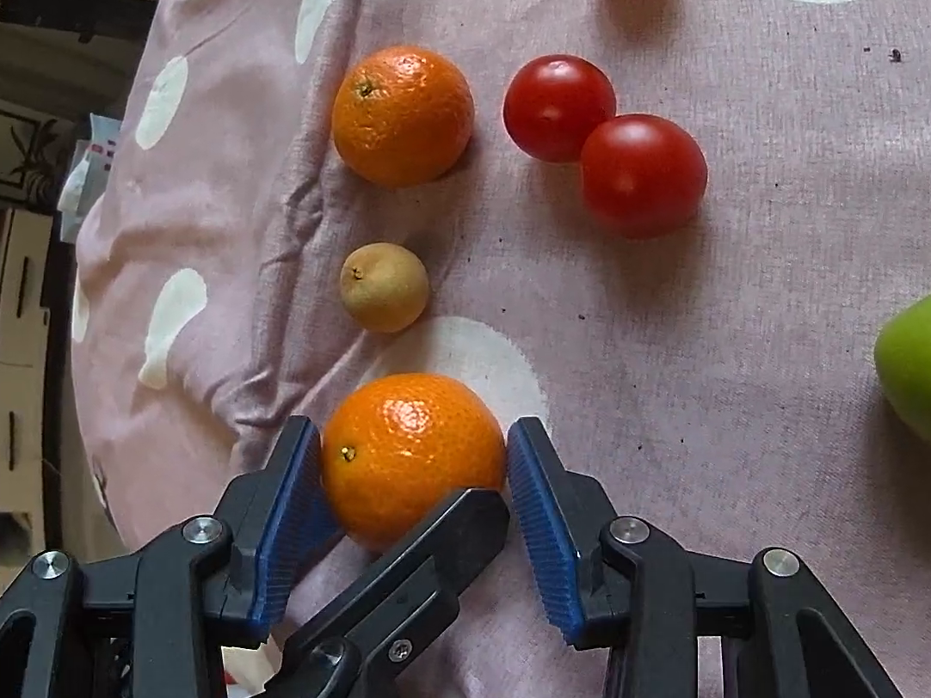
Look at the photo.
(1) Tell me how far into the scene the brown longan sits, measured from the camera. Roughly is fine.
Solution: Roughly 14 cm.
